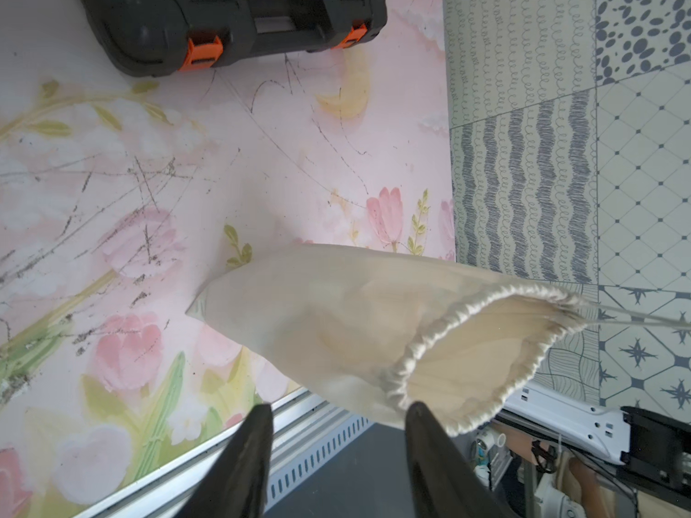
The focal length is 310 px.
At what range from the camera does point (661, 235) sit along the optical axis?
21.72 inches

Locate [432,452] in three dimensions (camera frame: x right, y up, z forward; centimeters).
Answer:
(2.1, -4.3, 7.6)

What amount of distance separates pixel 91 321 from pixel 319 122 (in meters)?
0.36

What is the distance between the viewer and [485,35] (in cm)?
69.8

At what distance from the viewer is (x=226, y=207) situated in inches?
14.34

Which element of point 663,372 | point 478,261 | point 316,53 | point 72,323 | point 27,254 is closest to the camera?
point 27,254

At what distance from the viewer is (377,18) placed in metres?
0.42

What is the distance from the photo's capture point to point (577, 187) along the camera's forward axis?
2.049 feet

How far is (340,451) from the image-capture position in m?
0.51

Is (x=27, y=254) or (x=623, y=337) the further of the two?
(x=623, y=337)

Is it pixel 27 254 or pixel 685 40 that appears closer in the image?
pixel 27 254

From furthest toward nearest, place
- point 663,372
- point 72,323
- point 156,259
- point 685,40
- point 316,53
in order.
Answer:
point 663,372 > point 685,40 > point 316,53 > point 156,259 > point 72,323

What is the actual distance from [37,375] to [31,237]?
4.34 inches

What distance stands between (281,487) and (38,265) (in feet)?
1.26

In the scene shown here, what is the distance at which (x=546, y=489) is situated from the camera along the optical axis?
1173 millimetres

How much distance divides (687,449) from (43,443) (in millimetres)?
690

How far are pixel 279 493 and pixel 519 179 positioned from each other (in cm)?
72.7

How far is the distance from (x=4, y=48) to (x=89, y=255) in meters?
0.17

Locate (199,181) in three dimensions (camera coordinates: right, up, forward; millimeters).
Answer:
(-166, 82, 342)

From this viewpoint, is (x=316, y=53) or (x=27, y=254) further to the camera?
(x=316, y=53)

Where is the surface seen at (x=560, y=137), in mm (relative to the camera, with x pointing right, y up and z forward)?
(440, 234, 630)

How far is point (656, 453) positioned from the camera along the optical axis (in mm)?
405

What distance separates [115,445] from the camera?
303 millimetres
